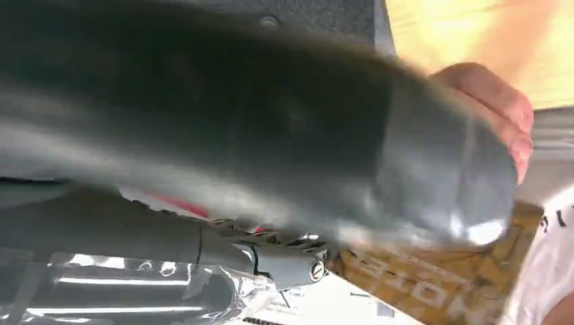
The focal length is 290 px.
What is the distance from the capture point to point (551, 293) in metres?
0.527

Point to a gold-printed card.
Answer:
(426, 275)

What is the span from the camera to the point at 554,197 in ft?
1.866
